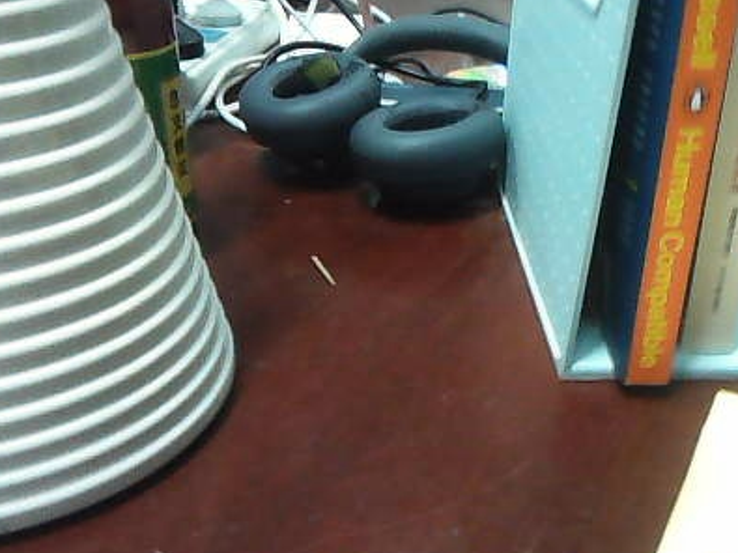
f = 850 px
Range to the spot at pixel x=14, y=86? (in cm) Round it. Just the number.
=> 24
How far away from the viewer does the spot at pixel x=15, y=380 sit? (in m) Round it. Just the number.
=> 0.26
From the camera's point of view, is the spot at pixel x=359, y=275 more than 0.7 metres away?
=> Nope
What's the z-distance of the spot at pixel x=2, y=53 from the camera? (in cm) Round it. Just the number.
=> 24
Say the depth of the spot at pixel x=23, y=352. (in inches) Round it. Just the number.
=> 10
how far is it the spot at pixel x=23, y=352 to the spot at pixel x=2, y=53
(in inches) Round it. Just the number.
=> 3
